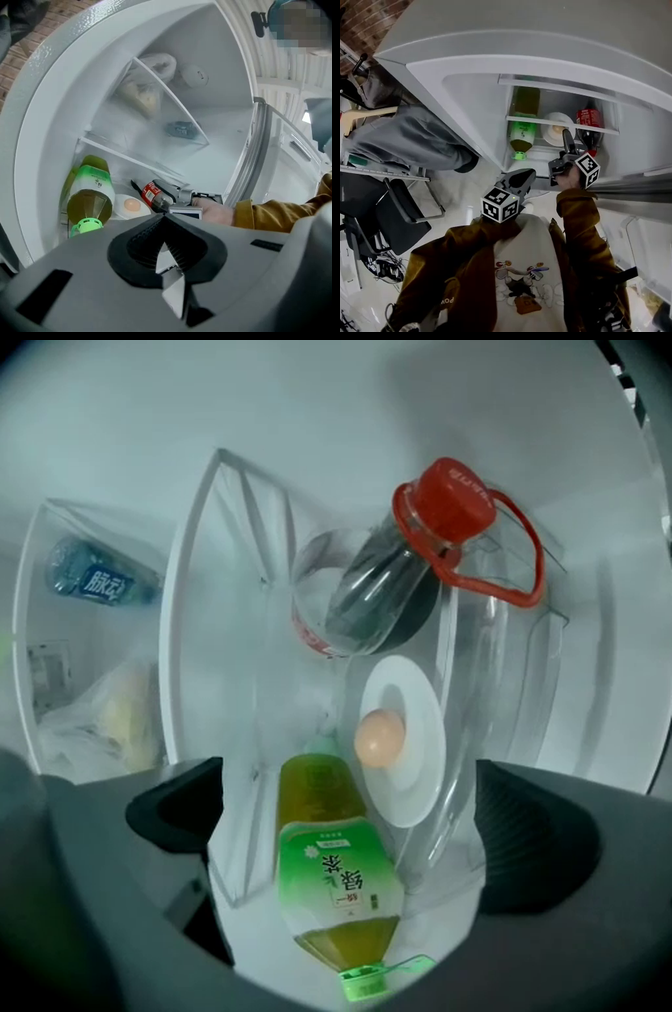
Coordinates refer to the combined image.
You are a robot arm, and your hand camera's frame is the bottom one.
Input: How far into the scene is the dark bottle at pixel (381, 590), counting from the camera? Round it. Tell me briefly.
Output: The depth of the dark bottle at pixel (381, 590) is 9 centimetres.
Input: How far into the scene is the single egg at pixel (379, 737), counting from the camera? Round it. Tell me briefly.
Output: The depth of the single egg at pixel (379, 737) is 16 centimetres.
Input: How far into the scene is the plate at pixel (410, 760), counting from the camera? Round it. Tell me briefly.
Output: The depth of the plate at pixel (410, 760) is 16 centimetres.
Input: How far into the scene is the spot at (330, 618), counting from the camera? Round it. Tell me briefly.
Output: The depth of the spot at (330, 618) is 12 centimetres.
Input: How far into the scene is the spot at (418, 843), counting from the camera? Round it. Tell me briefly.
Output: The depth of the spot at (418, 843) is 14 centimetres.
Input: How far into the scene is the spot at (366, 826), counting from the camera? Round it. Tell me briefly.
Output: The depth of the spot at (366, 826) is 18 centimetres.
